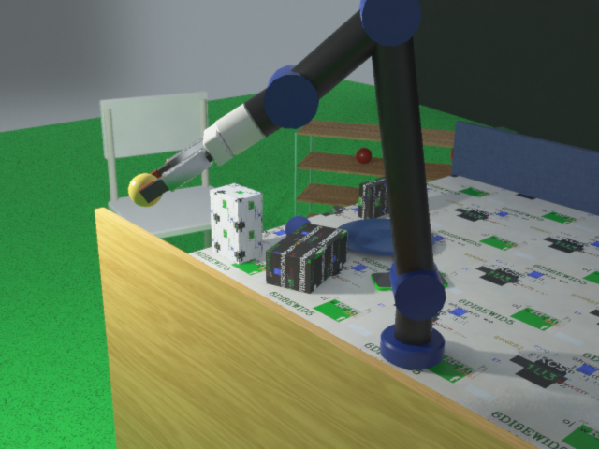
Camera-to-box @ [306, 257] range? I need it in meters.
1.52 m
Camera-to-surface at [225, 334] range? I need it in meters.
1.26 m
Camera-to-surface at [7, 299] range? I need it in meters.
3.09 m
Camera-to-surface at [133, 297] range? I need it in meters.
1.50 m
